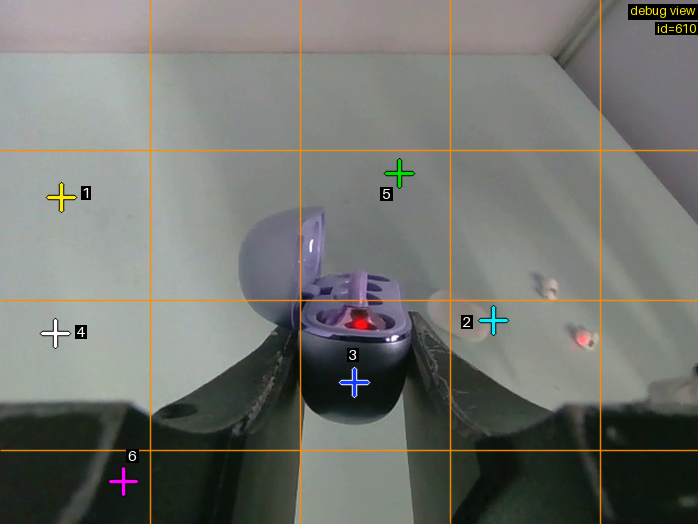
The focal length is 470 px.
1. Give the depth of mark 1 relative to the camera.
415 mm
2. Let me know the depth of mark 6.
38 mm
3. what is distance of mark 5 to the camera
569 mm
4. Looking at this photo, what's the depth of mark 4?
355 mm
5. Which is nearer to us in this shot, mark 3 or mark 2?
mark 3
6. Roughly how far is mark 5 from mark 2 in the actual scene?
207 mm
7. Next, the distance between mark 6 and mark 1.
449 mm
